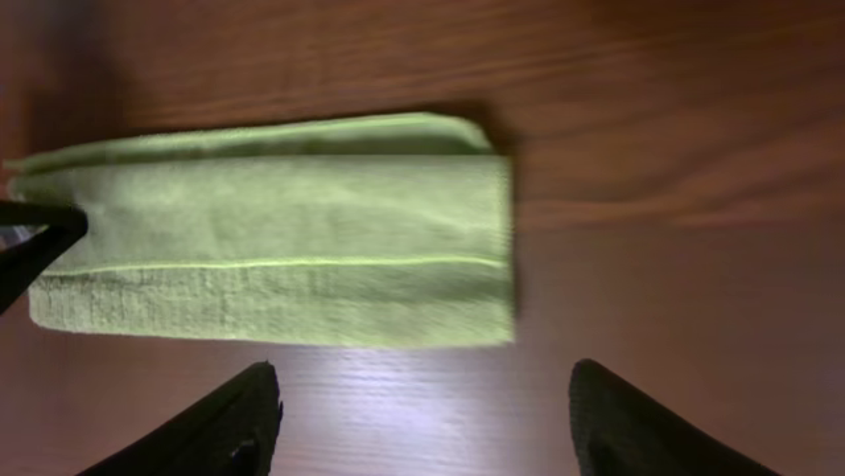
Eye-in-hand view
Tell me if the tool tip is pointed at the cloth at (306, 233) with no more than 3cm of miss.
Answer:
no
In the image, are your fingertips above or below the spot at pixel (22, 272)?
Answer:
below
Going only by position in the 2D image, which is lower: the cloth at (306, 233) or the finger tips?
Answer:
the finger tips
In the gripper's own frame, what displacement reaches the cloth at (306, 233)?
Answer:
left by 6.5cm / down by 2.9cm / forward by 15.0cm
